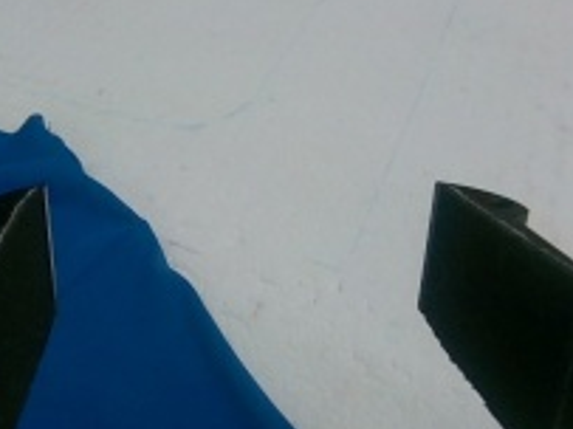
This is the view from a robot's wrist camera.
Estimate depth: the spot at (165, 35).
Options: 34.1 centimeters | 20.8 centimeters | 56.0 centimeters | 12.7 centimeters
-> 34.1 centimeters
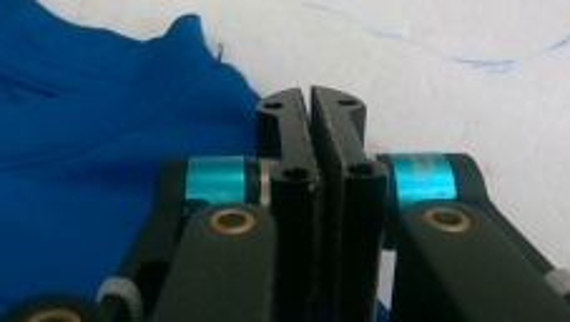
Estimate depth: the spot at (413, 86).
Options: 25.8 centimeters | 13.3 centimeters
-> 13.3 centimeters
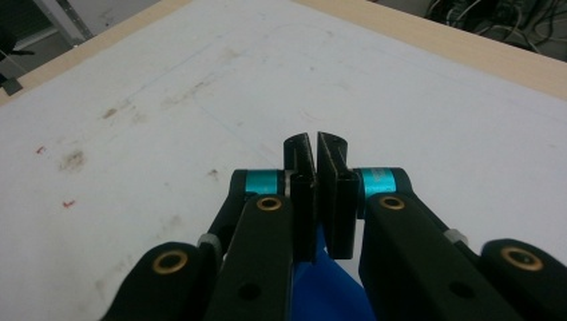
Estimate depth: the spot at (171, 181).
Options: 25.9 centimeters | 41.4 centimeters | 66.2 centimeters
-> 25.9 centimeters
